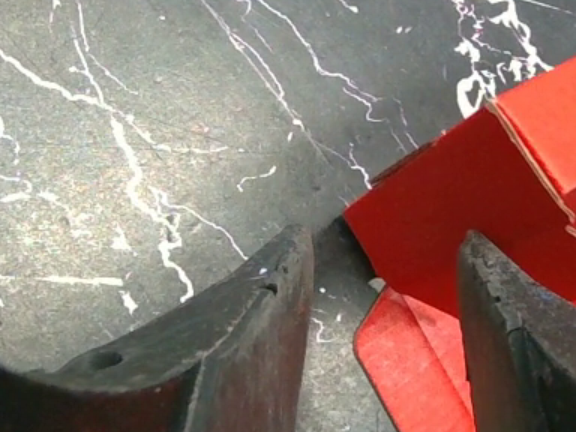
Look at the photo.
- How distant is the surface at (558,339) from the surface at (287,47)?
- Around 0.143 meters.
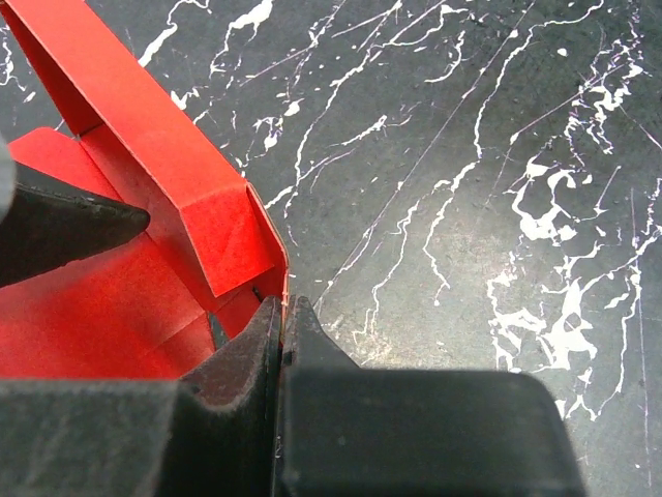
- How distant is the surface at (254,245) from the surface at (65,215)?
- Around 0.079 meters.
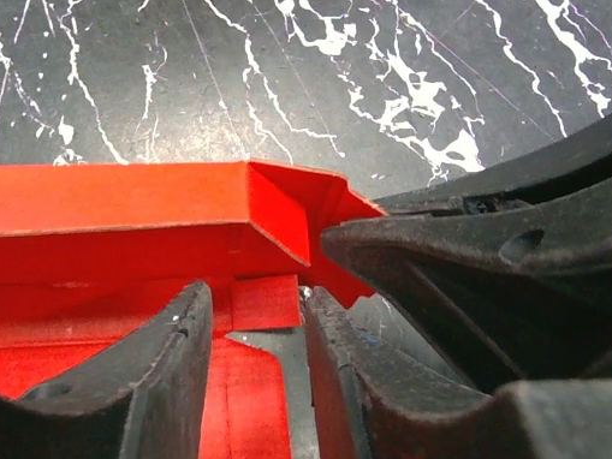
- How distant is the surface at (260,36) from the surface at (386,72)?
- Around 0.064 meters.
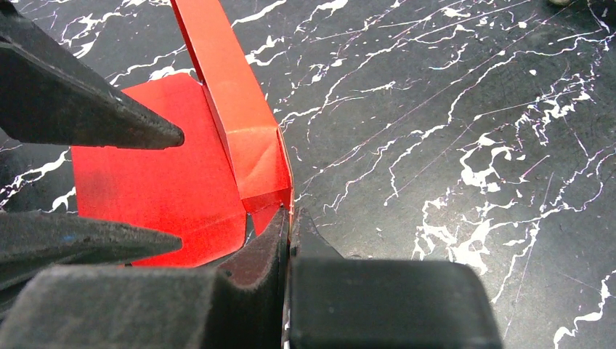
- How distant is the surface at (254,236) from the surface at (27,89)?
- Around 0.131 meters.
